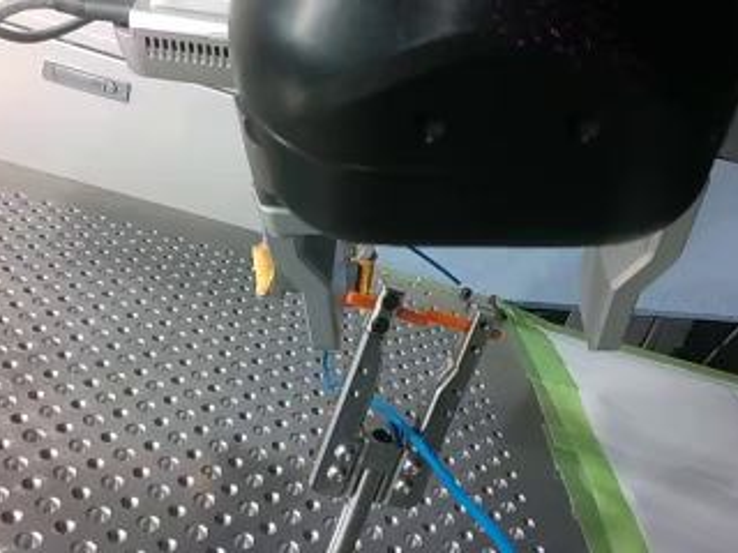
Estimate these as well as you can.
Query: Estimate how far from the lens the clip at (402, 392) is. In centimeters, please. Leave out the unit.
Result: 45.9
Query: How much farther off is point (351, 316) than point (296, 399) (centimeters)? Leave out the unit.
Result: 12.5
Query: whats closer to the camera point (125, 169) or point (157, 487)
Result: point (157, 487)
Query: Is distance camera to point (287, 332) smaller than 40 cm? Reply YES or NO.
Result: NO
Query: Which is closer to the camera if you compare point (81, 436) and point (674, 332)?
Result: point (81, 436)
